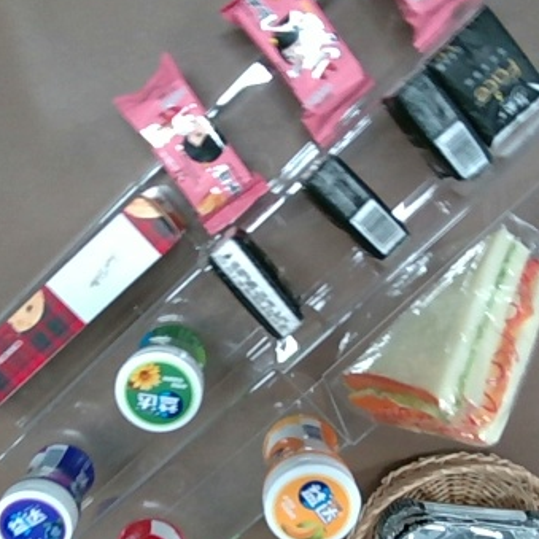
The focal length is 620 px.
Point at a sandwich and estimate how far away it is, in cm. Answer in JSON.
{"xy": [466, 345], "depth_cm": 32.4}
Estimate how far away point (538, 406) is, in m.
0.587
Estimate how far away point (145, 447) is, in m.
0.540
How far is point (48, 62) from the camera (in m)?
0.490
